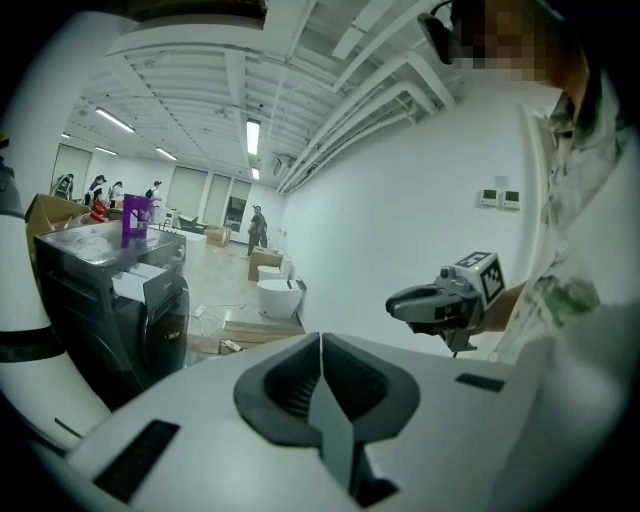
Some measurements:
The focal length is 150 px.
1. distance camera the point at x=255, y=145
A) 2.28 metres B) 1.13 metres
A
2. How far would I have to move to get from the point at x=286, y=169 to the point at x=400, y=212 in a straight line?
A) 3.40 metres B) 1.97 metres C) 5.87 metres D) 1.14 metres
A
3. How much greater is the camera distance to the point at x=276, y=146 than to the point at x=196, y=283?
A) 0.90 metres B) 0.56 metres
B
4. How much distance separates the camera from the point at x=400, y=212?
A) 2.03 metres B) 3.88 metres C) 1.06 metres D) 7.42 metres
C
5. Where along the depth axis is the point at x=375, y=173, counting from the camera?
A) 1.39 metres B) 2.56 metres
A
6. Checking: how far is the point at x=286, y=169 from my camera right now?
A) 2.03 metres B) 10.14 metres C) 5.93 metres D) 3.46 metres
D
